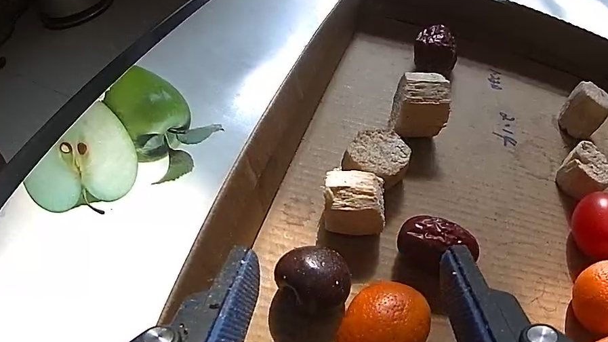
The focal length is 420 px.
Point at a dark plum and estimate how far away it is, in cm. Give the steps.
Location: (312, 276)
Edge pixels: (295, 297), (340, 254)
Size in pixels = √((340 − 295)² + (297 − 254)²) = 62 px
Real size ≈ 2.1 cm
Depth = focal length × real size / size in pixels = 420 × 2.1 / 62 = 14.2 cm
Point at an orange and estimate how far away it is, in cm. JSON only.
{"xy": [384, 330], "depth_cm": 11.0}
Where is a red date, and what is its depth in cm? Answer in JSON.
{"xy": [436, 240], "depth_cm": 14.9}
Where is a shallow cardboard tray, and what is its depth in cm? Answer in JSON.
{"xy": [284, 121], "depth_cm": 17.6}
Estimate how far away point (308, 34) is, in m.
0.266
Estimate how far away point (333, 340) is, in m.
0.136
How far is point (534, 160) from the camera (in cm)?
20.8
